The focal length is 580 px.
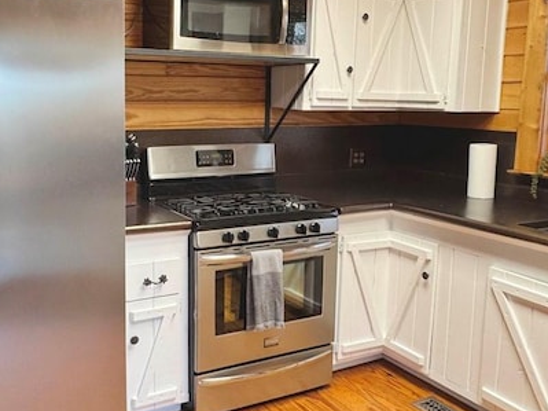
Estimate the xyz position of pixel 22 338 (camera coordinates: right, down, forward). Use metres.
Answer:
(-0.83, 0.44, 1.87)

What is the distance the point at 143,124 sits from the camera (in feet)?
9.29

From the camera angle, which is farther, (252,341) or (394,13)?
(394,13)

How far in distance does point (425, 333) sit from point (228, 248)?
105 centimetres

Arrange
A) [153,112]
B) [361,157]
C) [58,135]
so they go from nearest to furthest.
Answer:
[58,135]
[153,112]
[361,157]

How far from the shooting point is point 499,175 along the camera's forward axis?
318 cm

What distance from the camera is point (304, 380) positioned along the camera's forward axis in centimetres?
275

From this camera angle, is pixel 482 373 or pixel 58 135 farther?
pixel 482 373

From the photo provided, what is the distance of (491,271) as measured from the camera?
248cm

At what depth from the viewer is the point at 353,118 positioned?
140 inches

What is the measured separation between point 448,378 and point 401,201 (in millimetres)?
824

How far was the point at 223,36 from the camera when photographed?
2564mm

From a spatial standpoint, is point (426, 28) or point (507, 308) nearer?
point (507, 308)

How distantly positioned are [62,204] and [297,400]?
1483 mm

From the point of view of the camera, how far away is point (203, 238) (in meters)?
2.34

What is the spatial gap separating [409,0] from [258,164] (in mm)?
1196

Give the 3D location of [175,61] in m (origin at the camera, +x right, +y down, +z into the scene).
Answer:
(-0.50, -0.73, 2.86)

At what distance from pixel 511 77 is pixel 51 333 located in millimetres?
2546

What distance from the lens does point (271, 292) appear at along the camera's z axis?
2.51 meters

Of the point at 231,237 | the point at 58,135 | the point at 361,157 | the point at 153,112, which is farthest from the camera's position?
the point at 361,157

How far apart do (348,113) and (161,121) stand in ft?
3.95

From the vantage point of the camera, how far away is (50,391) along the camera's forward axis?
6.39 ft

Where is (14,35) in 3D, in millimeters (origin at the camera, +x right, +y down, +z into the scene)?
(-800, -526, 1705)
